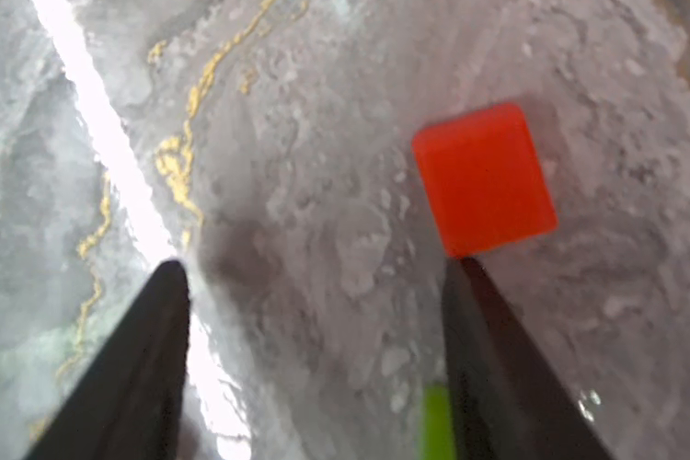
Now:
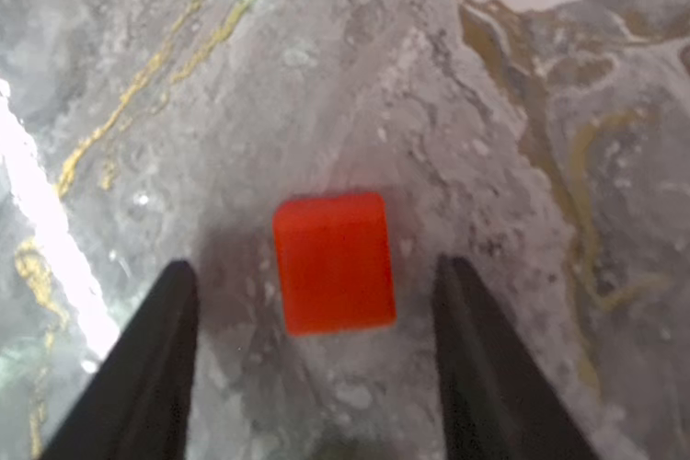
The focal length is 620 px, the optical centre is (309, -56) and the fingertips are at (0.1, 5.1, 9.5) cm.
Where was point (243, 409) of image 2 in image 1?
[374, 320]
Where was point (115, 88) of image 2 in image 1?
out of view
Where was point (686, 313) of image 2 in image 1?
out of view
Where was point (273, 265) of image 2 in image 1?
[409, 177]
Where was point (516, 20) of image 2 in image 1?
out of view
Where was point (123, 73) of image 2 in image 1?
out of view
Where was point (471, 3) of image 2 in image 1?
out of view
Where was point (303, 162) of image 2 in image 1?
[443, 75]
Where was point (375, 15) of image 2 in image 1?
out of view
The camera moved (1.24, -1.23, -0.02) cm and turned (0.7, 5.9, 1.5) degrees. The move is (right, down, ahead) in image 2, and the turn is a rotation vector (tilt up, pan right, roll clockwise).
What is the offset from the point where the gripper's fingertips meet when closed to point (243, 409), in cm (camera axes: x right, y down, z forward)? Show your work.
In image 1: (374, 320)
Lens distortion: small
Corrected for the turn = (374, 320) rotated by (-0.7, -5.9, -1.5) degrees = (320, 327)
Disparity in y = 327 - 409 = -82 px
Pixels from centre = 327 - (-56) = 383 px
Depth = (focal length × move down - pixels from centre × move ahead) / disparity = (620 × (-1.23) - 383 × (-0.02)) / (-82) = (-762.6 - (-7.66)) / (-82) = -754.94 / (-82) = 9.2 cm
Right of the camera ≈ -1.0 cm
Down from the camera ≈ 6.5 cm
From the fingertips = (right, down, depth) - fingertips = (-1.0, 6.5, 9.2) - (0.1, 5.1, 9.5) = (-1.1, 1.4, -0.3) cm
If I closed now, would that point be between the fingertips? maybe
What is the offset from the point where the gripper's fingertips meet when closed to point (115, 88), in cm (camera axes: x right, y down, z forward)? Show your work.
In image 1: out of view, so can't triangulate
Depth by eye ≈ 9.9 cm
Right of the camera = (x - centre x) × depth / focal length = (115 - 309) × 9.9 / 620 = -3.1 cm
Down from the camera = (y - centre y) × depth / focal length = (88 - (-56)) × 9.9 / 620 = 2.3 cm
From the fingertips = (right, down, depth) - fingertips = (-3.1, 2.3, 9.9) - (0.1, 5.1, 9.5) = (-3.2, -2.8, 0.4) cm
If I closed now, would that point be between the fingertips? no
